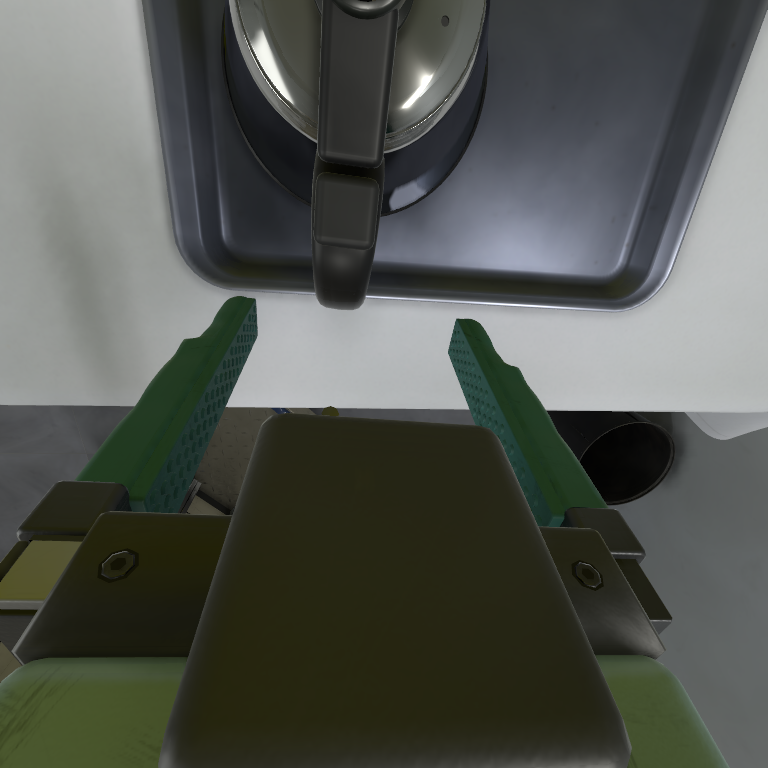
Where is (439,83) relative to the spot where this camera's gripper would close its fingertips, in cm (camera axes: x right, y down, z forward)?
(3.2, -8.9, -1.7)

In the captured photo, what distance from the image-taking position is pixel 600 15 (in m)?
0.236

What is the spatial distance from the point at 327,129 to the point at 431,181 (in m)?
0.120

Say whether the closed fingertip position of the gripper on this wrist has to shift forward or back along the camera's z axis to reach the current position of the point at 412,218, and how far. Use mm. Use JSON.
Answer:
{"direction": "forward", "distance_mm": 109}

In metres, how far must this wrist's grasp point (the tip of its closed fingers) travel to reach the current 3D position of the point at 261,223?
0.152

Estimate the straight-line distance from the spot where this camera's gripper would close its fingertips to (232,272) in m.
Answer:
0.147

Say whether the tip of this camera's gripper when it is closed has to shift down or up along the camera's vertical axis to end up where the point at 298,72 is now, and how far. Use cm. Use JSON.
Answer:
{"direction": "up", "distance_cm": 8.9}

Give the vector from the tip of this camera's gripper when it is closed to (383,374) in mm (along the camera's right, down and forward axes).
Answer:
(11, 16, 157)

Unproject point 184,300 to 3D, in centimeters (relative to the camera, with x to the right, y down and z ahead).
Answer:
(-14.5, -6.1, 28.8)

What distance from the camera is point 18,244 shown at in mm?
265

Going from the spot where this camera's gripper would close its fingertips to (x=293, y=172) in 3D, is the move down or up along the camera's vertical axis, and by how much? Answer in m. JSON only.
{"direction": "up", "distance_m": 0.091}

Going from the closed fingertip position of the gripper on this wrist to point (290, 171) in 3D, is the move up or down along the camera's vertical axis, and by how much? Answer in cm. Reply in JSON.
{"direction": "up", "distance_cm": 9.2}

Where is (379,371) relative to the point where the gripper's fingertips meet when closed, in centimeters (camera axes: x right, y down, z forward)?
(0.8, 1.4, 15.6)

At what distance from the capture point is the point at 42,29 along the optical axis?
0.221 m

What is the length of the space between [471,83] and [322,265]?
9.8cm

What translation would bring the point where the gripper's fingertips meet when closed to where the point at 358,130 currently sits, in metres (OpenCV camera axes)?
(0.002, -0.064, -0.029)

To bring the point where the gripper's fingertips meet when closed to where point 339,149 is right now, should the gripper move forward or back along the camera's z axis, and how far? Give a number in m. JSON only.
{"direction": "back", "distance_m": 0.026}

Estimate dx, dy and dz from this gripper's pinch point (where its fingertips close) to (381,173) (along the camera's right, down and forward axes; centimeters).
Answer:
(1.0, -6.2, -0.5)

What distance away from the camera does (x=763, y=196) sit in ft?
0.946

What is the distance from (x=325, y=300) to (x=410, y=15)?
108 millimetres
